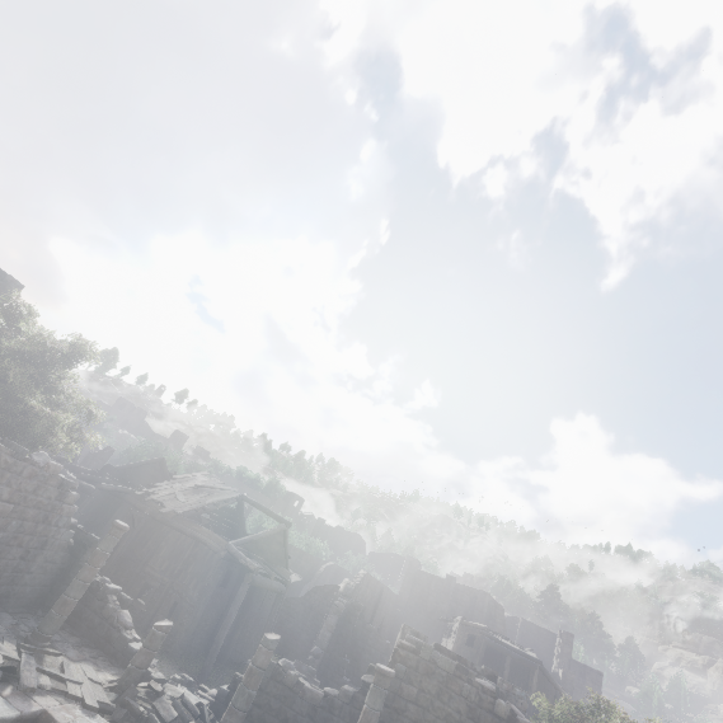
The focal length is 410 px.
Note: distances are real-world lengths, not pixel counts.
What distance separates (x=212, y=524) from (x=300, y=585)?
92.5ft

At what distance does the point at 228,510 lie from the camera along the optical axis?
107 ft

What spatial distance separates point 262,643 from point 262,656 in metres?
0.31

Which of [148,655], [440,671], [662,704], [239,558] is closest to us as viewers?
[148,655]

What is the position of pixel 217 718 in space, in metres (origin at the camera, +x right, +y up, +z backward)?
(-4.72, -11.82, -13.46)

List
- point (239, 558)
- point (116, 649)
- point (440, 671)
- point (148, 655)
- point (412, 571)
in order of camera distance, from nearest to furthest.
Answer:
1. point (148, 655)
2. point (440, 671)
3. point (116, 649)
4. point (239, 558)
5. point (412, 571)

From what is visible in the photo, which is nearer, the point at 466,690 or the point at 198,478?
the point at 466,690

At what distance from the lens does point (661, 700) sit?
66360 millimetres

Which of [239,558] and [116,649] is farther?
[239,558]

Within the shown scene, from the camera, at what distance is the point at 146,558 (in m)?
24.4

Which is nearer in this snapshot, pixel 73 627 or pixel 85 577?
pixel 85 577

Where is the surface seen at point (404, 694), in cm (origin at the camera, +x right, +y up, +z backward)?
(142, -1094, -1325)

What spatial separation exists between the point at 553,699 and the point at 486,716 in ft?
100

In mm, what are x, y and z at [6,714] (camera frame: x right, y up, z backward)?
(-7416, -7431, -8634)

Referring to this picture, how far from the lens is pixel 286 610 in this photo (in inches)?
1433

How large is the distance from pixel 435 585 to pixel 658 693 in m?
51.2

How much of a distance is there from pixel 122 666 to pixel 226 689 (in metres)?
4.04

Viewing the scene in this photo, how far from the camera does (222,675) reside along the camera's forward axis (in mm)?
21786

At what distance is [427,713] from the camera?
13.0 metres

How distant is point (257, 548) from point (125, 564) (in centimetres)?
766

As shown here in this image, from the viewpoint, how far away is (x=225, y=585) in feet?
78.5

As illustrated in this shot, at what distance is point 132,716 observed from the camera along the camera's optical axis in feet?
36.8

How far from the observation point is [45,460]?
14.2 metres
